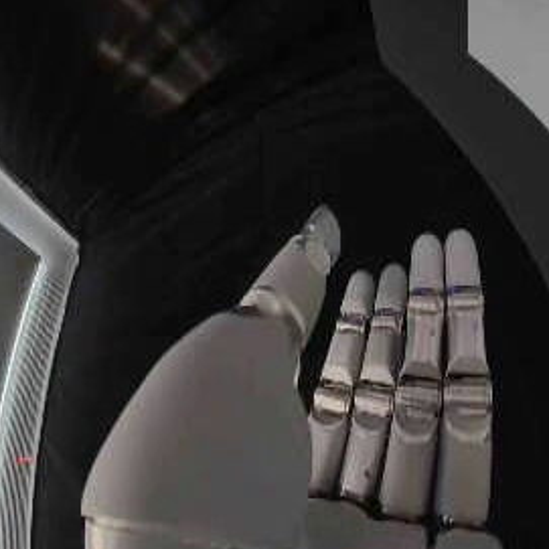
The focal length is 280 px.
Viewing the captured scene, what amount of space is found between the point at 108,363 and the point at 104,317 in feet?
0.69

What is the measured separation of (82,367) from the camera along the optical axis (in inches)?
39.00

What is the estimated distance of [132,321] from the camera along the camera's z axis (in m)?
0.95

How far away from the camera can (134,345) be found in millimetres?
896

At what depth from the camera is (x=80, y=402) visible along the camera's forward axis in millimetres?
908

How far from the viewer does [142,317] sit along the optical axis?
93.8 cm

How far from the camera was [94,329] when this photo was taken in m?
1.06

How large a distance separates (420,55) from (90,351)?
4.407 feet

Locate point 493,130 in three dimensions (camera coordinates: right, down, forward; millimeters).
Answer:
(295, -174, 295)

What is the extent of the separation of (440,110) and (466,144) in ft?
0.29

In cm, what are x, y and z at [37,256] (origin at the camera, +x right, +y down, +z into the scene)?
(-129.7, -14.2, 119.4)

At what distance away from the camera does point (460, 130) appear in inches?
15.16

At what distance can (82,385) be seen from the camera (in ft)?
3.09

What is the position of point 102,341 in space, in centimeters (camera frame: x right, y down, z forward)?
(-71.9, 19.6, 99.7)

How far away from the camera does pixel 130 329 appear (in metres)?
0.94

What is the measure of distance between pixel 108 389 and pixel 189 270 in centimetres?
47.2
